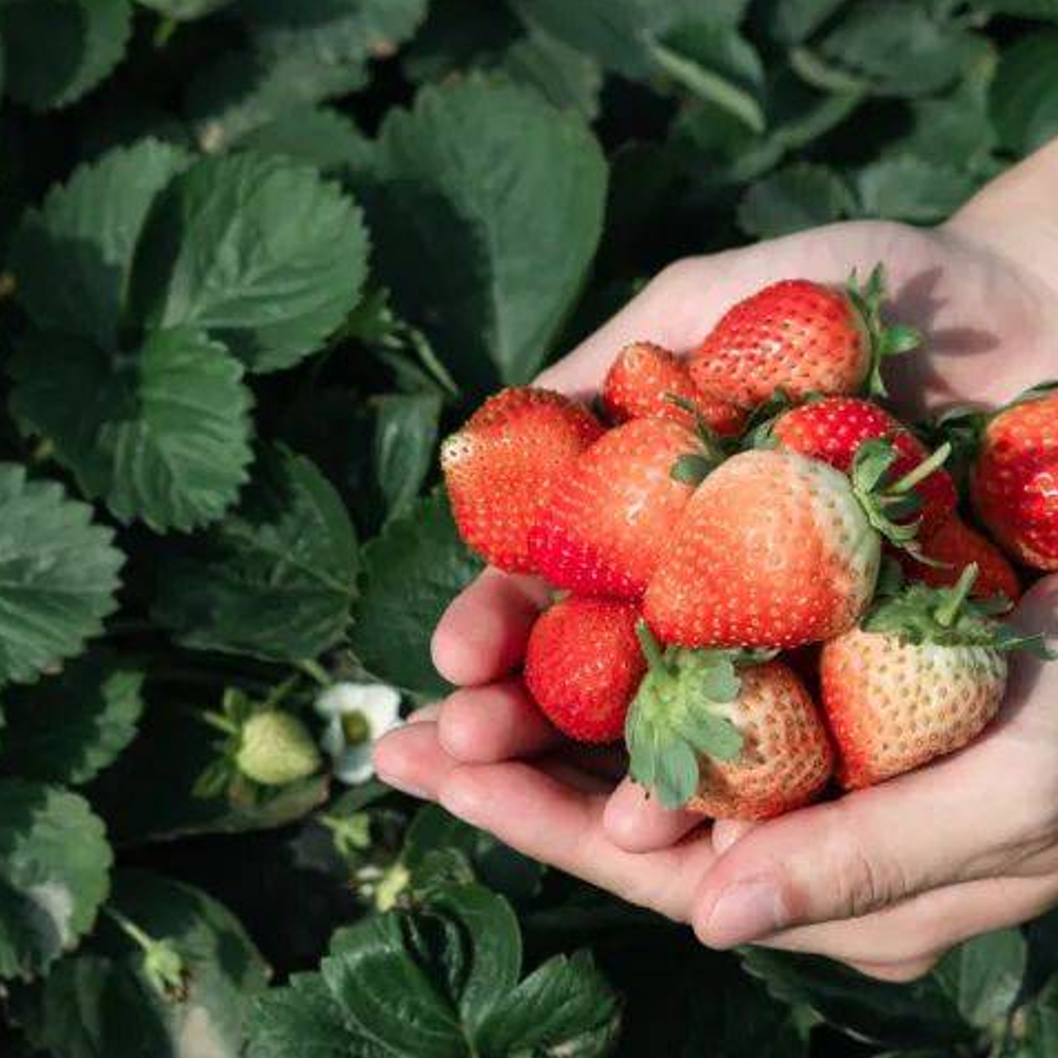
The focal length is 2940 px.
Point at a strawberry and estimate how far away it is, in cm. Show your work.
Location: (775, 551)
Edge pixels: (644, 617), (908, 495)
Size in the image = √((908 - 644)² + (617 - 495)²) = 291 px
Physical size ≈ 5.1 cm
Depth = focal length · physical size / size in the image = 2940 · 5.1 / 291 = 51.5 cm
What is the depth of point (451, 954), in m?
0.584
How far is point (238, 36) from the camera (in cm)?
75.5
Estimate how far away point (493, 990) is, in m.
0.582
